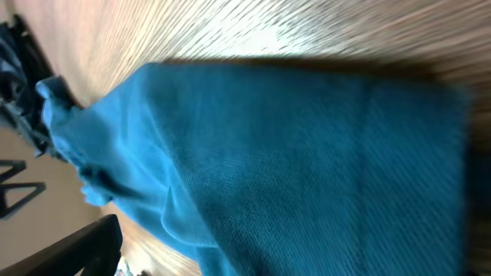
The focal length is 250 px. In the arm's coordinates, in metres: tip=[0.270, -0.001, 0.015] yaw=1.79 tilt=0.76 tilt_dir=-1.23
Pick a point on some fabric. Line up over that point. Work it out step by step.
Fabric: at (285, 169)
Going straight down, the gripper lands at: (246, 225)
Error right in the image ≈ 0.006 m
Error up in the image ≈ 0.023 m
Image right, in the arm's axes = (cos(yaw), sin(yaw)) = (cos(1.79), sin(1.79)) = (-0.217, 0.976)
Image up, in the arm's axes = (-sin(yaw), cos(yaw)) = (-0.976, -0.217)
Move = error right × image right + error up × image up = 0.006 × (-0.217, 0.976) + 0.023 × (-0.976, -0.217) = (-0.024, 0.001) m
Goal = tip + move = (0.270, -0.001) + (-0.024, 0.001) = (0.246, 0.000) m
Length of the move = √((-0.024)² + 0.001²) = 0.024 m
Lined up before moving (within 0.02 m)? 0.024 ≥ 0.02, so no
